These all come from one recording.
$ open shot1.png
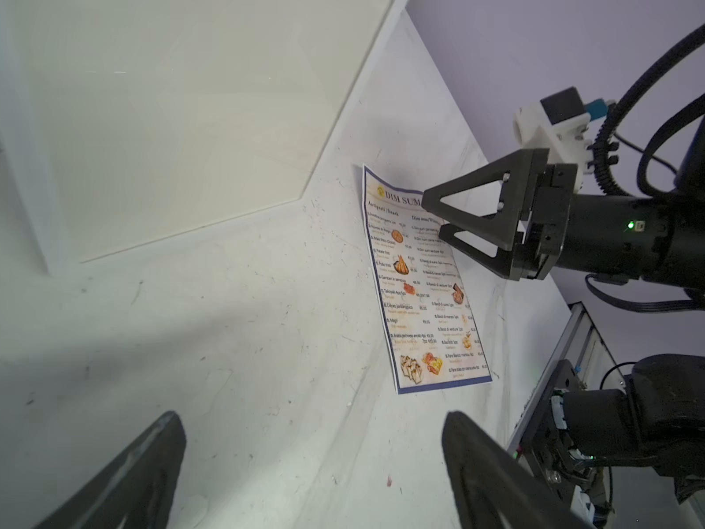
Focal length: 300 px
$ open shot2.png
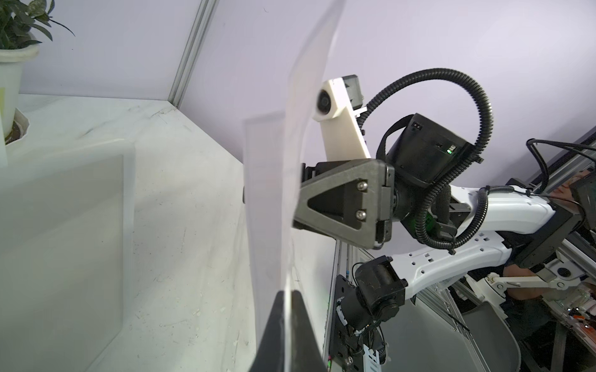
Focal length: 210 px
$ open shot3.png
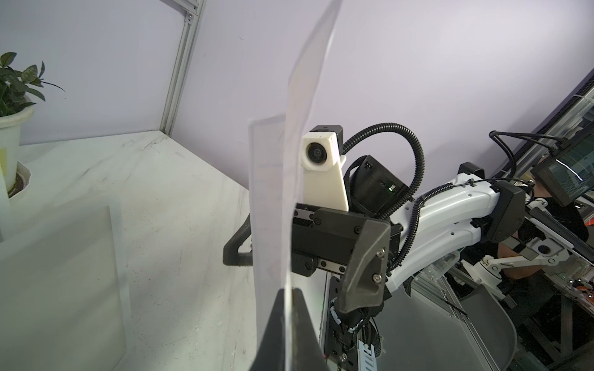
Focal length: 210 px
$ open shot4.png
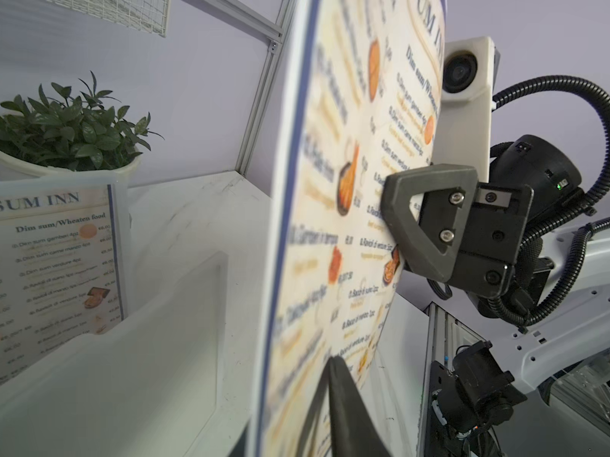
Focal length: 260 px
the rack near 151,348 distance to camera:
184 millimeters
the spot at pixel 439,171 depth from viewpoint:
128 millimeters
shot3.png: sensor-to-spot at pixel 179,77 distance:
718 millimeters
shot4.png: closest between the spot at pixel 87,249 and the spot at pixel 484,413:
the spot at pixel 87,249
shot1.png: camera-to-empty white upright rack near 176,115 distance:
109 millimeters
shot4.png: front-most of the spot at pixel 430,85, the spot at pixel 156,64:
the spot at pixel 430,85
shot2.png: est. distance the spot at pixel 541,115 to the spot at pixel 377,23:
454 millimeters
